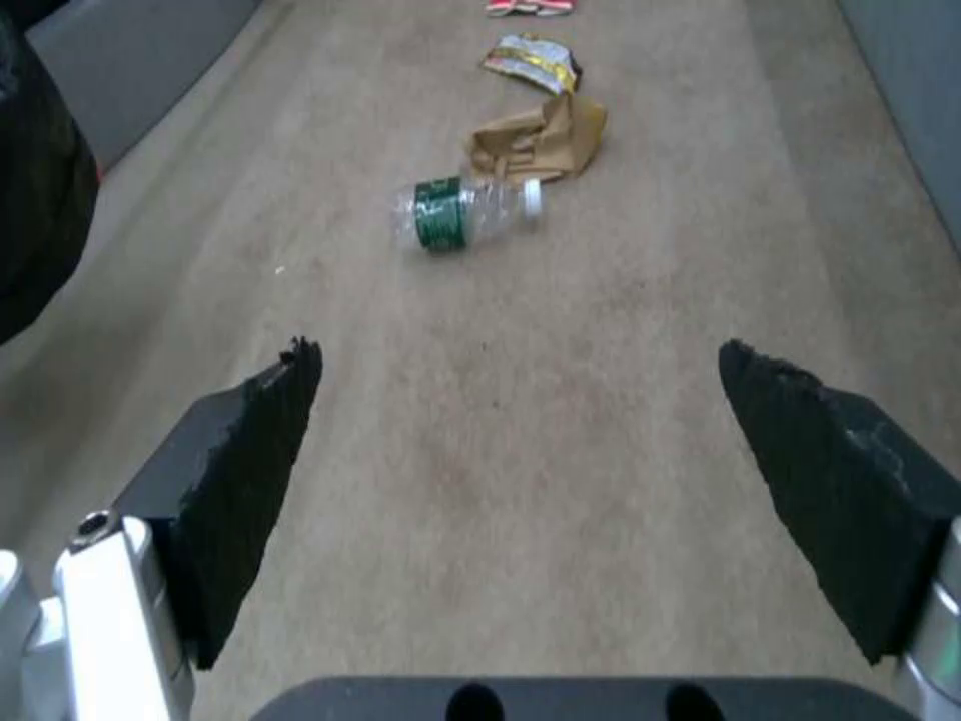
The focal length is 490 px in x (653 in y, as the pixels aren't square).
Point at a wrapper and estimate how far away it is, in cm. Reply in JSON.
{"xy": [530, 62], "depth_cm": 75.6}
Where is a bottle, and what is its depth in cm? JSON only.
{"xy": [460, 209], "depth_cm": 55.1}
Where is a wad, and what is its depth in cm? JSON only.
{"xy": [542, 141], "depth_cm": 60.3}
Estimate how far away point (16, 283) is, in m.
0.387
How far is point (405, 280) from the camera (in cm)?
58.3
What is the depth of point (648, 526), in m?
0.376
